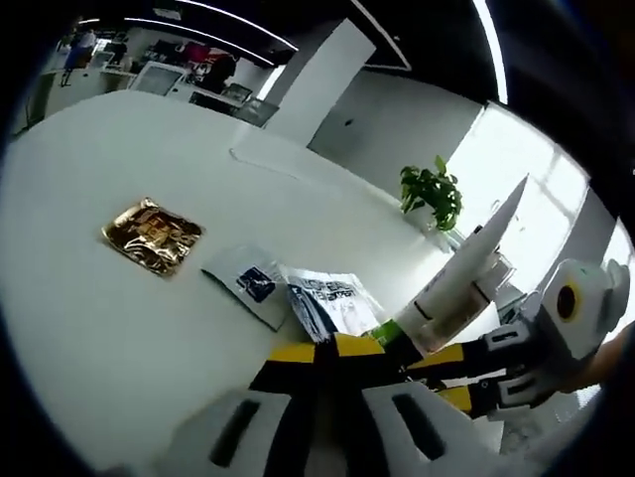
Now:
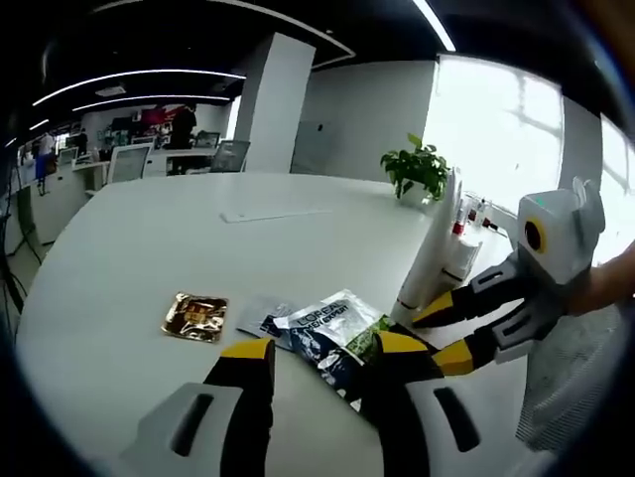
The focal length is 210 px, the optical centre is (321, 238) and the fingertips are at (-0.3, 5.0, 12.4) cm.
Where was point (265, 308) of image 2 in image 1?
[251, 258]
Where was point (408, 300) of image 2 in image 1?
[427, 309]
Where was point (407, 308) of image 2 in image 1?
[422, 316]
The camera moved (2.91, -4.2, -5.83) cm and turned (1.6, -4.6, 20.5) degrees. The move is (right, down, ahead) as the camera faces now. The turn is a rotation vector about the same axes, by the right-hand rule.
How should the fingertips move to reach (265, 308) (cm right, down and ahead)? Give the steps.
Match in image 1: (251, 258)
Lens distortion: too large to triangulate
Estimated depth ≈ 22.0 cm
Right of the camera ≈ -6.4 cm
Down from the camera ≈ 7.9 cm
From the fingertips = (right, down, depth) - fingertips = (-6.4, 7.9, 22.0) - (-0.3, 5.0, 12.4) = (-6.1, 2.9, 9.6) cm
Would the fingertips close on that exact spot? no
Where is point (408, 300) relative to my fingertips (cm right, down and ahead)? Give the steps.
Match in image 1: (427, 309)
Lens distortion: too large to triangulate
Estimated depth ≈ 21.2 cm
Right of the camera ≈ 9.6 cm
Down from the camera ≈ 6.9 cm
From the fingertips = (right, down, depth) - fingertips = (9.6, 6.9, 21.2) - (-0.3, 5.0, 12.4) = (9.9, 1.9, 8.8) cm
Would the fingertips close on that exact spot? no
